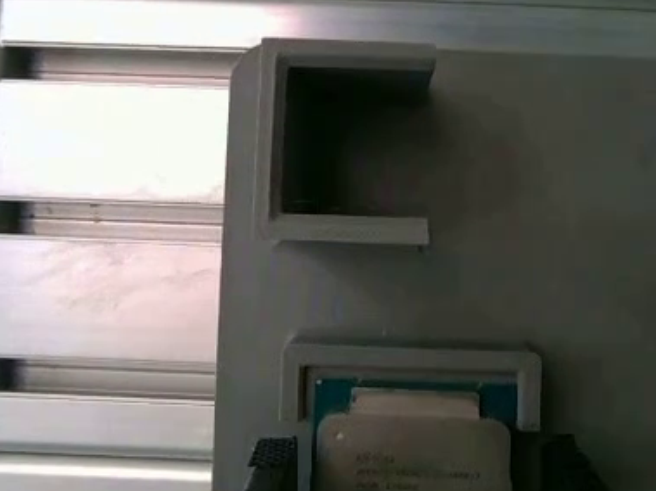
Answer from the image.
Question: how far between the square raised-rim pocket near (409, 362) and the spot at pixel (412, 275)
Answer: Estimated: 2.2 centimetres.

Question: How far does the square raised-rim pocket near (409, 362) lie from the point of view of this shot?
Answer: 15.5 centimetres from the camera.

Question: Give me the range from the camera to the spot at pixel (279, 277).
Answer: Its depth is about 16.9 centimetres.

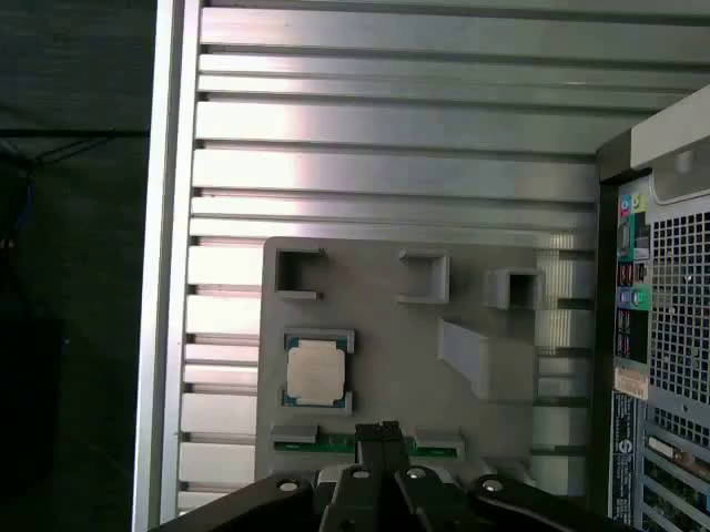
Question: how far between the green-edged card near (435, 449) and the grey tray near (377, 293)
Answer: Estimated: 12.5 centimetres.

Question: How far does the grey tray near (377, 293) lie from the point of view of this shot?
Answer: 35.0 centimetres from the camera.

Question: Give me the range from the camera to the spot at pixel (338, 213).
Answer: Its depth is about 36.0 centimetres.

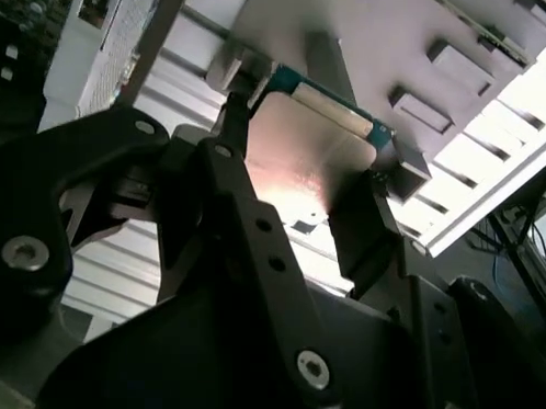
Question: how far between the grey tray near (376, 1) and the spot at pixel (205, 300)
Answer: Estimated: 31.0 centimetres.

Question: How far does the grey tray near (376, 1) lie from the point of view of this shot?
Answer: 32.0 centimetres from the camera.

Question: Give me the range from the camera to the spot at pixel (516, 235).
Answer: Its depth is about 135.2 centimetres.

